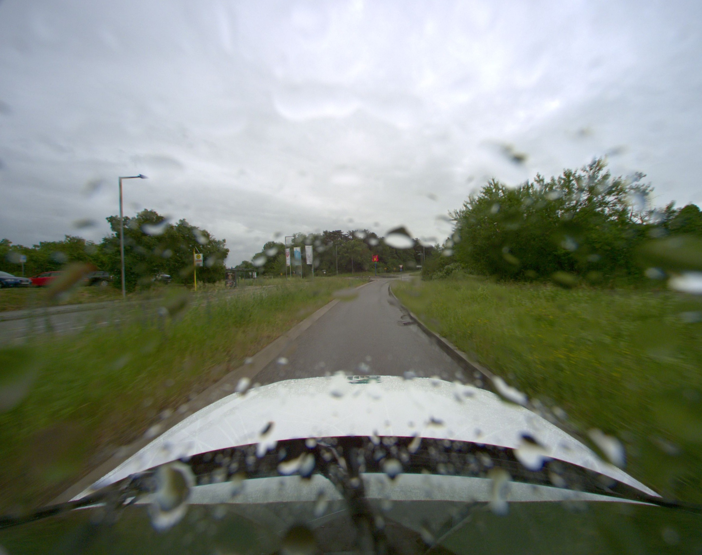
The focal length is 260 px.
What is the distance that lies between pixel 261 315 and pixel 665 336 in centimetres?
756

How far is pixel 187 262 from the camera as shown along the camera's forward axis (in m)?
25.0

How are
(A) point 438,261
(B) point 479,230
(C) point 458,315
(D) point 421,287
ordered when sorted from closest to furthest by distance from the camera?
(C) point 458,315, (B) point 479,230, (D) point 421,287, (A) point 438,261

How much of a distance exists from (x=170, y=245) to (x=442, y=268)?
29.0 meters

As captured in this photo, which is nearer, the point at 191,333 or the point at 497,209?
the point at 191,333

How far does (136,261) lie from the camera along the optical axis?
761 inches

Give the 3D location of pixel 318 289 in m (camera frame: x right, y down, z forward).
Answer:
(-2.16, 0.76, 15.19)

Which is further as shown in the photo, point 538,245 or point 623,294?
point 538,245

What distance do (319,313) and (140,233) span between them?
19026 millimetres

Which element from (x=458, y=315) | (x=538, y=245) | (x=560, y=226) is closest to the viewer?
(x=458, y=315)

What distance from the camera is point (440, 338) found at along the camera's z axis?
20.2 ft

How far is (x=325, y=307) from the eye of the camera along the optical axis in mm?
11998

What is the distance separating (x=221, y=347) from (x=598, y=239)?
40.3 feet

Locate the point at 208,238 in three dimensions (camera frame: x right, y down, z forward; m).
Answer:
(-16.10, -4.08, 28.71)

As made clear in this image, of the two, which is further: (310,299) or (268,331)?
(310,299)

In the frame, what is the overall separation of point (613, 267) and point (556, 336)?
10935 mm

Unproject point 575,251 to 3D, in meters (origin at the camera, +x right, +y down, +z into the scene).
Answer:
(8.61, -0.95, 10.30)

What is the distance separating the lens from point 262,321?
7052 mm

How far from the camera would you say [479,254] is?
1914 centimetres

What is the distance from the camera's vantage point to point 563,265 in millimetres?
13967

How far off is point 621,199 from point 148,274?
3008cm

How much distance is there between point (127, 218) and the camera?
68.7ft

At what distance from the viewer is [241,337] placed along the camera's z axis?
17.4 ft
